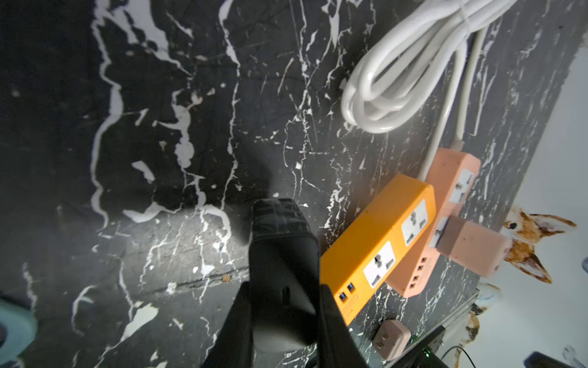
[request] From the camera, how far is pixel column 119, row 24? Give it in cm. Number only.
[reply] 7.7
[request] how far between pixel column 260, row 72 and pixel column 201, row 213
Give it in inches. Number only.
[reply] 3.0
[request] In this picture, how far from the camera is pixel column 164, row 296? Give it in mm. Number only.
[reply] 118
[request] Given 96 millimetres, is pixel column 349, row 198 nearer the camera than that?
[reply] nope
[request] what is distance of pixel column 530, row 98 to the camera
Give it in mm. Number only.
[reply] 325
